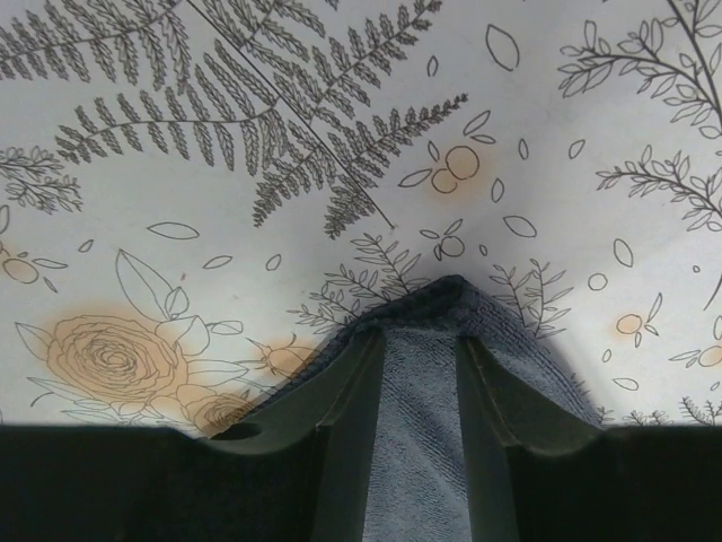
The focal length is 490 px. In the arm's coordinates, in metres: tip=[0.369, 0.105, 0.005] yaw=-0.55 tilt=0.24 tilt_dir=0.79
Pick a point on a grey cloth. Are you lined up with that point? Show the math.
Grey cloth: at (415, 491)
Where the gripper would land: (418, 336)
Gap right in the picture ≈ -0.001 m
Gap up in the picture ≈ -0.084 m
Picture right, in the arm's axes = (cos(yaw), sin(yaw)) = (cos(-0.55), sin(-0.55)) = (0.853, -0.523)
Picture up, in the arm's axes = (-sin(yaw), cos(yaw)) = (0.523, 0.853)
Move = gap right · picture right + gap up · picture up = -0.001 · (0.853, -0.523) + (-0.084) · (0.523, 0.853) = (-0.045, -0.071) m
Goal = tip + move = (0.369, 0.105) + (-0.045, -0.071) = (0.324, 0.034) m
Distance to move = √((-0.045)² + (-0.071)²) = 0.084 m
Lined up (within 0.02 m)? 0.084 ≥ 0.02, so no
